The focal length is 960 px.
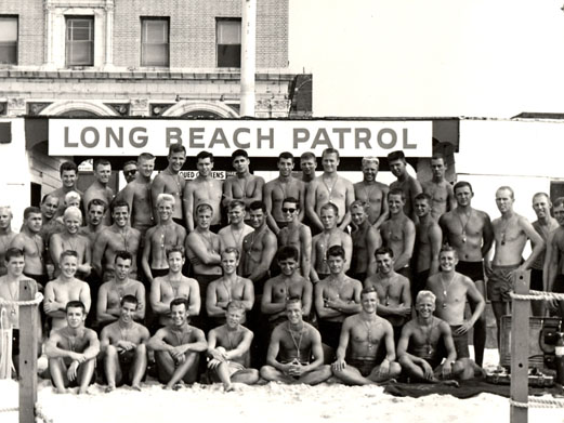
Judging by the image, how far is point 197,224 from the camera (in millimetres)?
10345

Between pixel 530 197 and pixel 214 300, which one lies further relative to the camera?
pixel 530 197

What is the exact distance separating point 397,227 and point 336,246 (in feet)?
2.61

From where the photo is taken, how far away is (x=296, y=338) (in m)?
9.16

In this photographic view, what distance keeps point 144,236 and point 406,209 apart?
9.58ft

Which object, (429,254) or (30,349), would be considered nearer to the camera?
(30,349)

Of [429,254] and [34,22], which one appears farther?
[34,22]

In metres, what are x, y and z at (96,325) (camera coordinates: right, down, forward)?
(-1.84, 1.13, 9.50)

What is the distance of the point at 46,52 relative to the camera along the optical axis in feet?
104

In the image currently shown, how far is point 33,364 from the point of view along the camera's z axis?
6328 millimetres

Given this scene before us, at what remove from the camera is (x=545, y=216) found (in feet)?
33.9

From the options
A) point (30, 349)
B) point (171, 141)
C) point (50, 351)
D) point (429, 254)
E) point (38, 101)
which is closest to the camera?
point (30, 349)

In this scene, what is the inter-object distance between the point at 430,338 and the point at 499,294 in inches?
52.4

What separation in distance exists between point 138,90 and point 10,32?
4903 mm

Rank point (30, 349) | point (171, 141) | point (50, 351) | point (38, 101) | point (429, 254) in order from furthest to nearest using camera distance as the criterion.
point (38, 101) → point (171, 141) → point (429, 254) → point (50, 351) → point (30, 349)

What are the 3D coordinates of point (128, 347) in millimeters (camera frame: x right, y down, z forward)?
(-1425, 1264, 8883)

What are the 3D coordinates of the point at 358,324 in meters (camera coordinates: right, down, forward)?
(0.74, 1.08, 9.24)

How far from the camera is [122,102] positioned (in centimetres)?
3126

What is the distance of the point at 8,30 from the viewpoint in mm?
32125

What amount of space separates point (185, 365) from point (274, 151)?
4.72 metres

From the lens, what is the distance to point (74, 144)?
1266cm

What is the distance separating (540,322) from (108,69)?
2435cm

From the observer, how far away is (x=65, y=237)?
9.83 m
